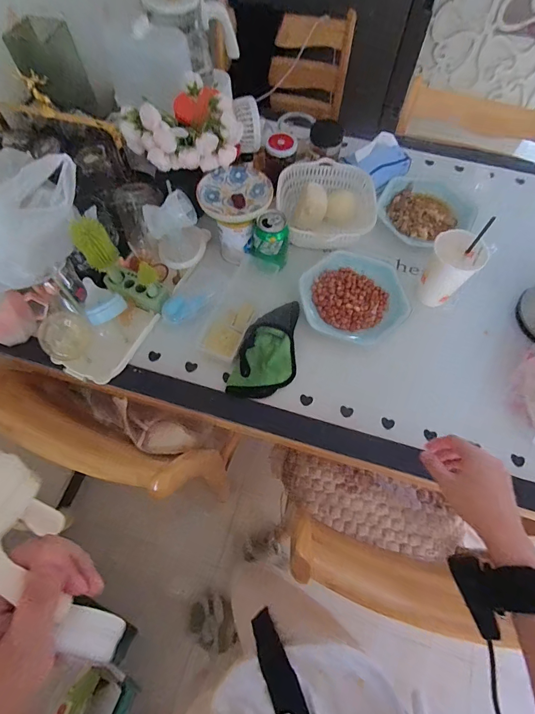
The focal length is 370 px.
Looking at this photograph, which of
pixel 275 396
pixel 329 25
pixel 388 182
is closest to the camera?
pixel 275 396

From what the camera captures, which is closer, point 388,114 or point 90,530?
point 90,530

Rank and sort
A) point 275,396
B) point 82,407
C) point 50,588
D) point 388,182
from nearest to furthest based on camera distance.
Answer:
1. point 50,588
2. point 275,396
3. point 388,182
4. point 82,407

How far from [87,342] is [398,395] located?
538 mm

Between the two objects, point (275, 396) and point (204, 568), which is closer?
point (275, 396)

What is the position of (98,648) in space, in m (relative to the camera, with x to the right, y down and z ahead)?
(-0.108, 0.186, 0.240)

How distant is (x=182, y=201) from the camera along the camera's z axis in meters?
0.609

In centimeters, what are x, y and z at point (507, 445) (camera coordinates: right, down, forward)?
(38.5, 14.2, 60.2)

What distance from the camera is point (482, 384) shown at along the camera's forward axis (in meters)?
0.660

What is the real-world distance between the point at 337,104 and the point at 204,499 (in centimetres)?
137.5

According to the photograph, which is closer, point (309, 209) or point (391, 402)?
point (391, 402)

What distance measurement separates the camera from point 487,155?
0.939 metres

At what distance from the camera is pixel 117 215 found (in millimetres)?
690

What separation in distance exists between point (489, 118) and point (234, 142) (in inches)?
28.20

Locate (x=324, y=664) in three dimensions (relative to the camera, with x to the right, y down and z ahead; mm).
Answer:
(66, 350, 427)

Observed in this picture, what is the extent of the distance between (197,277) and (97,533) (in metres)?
0.993

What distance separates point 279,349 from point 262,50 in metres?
1.027

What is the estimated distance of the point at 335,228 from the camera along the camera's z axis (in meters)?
0.755

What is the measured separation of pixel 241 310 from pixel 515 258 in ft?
1.871

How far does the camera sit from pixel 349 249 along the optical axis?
2.504 ft

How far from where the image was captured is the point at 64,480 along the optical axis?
1178mm

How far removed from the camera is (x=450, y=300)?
2.331 feet

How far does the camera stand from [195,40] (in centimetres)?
76.3
